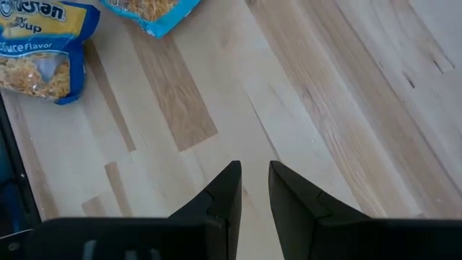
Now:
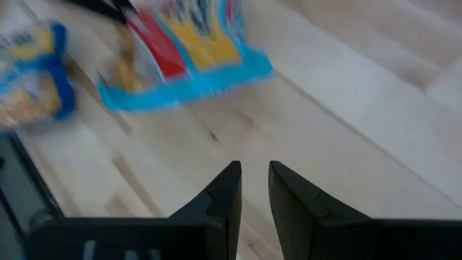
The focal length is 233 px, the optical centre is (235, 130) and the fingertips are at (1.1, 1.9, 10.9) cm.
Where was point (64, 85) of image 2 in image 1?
[77, 73]
